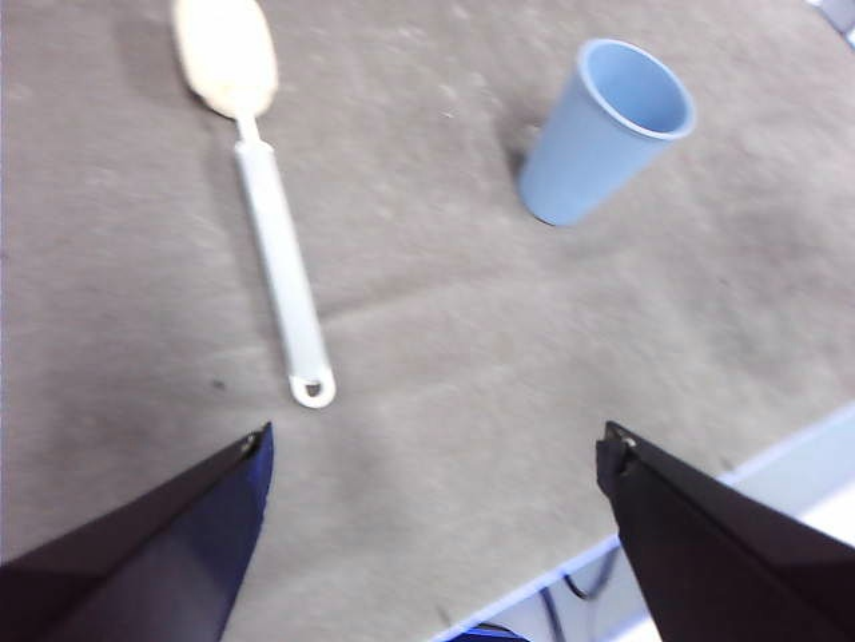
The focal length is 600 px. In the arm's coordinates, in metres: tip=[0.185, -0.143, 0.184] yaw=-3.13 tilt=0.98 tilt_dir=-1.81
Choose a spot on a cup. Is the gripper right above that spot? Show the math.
Cup: at (600, 133)
Going straight down, the gripper lands at: (301, 586)
Offset right in the image ≈ 0.128 m
Offset up in the image ≈ 0.235 m
Image right, in the arm's axes = (cos(yaw), sin(yaw)) = (cos(-3.13), sin(-3.13)) = (-1.000, -0.012)
Image up, in the arm's axes = (-sin(yaw), cos(yaw)) = (0.012, -1.000)
Move = offset right · image right + offset up · image up = 0.128 · (-1.000, -0.012) + 0.235 · (0.012, -1.000) = (-0.125, -0.237) m
New position = tip + move = (0.185, -0.143) + (-0.125, -0.237) = (0.060, -0.380) m
Length of the move = √((-0.125)² + (-0.237)²) = 0.268 m
Lined up (within 0.02 m)? 0.268 ≥ 0.02, so no
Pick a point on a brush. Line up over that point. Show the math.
Brush: at (269, 201)
Going straight down, the gripper lands at: (301, 586)
Offset right in the image ≈ -0.046 m
Offset up in the image ≈ 0.197 m
Image right, in the arm's axes = (cos(yaw), sin(yaw)) = (cos(-3.13), sin(-3.13)) = (-1.000, -0.012)
Image up, in the arm's axes = (-sin(yaw), cos(yaw)) = (0.012, -1.000)
Move = offset right · image right + offset up · image up = -0.046 · (-1.000, -0.012) + 0.197 · (0.012, -1.000) = (0.048, -0.196) m
New position = tip + move = (0.185, -0.143) + (0.048, -0.196) = (0.233, -0.339) m
Length of the move = √(0.048² + (-0.196)²) = 0.202 m
Lined up to begin with (within 0.02 m)? 0.202 ≥ 0.02, so no
